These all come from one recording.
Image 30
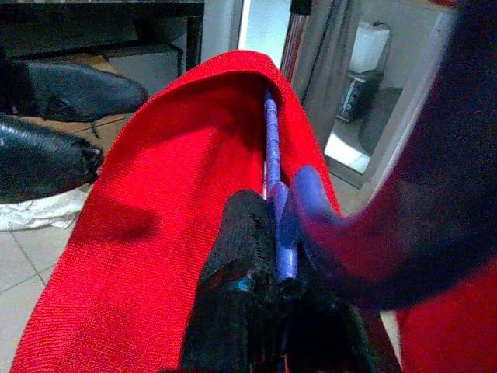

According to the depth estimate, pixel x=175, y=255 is 116 mm from the camera.
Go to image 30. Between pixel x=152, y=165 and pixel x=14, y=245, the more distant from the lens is pixel x=14, y=245.
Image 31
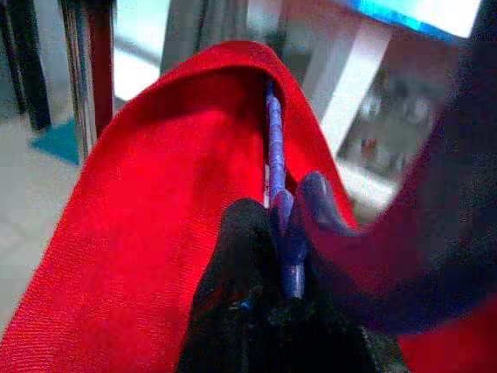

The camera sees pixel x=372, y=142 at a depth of 867 mm.
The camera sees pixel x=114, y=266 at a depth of 102 mm.
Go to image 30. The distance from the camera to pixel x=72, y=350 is 92 mm.
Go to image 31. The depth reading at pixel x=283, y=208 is 83 mm.
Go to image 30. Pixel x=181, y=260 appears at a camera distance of 116 mm.
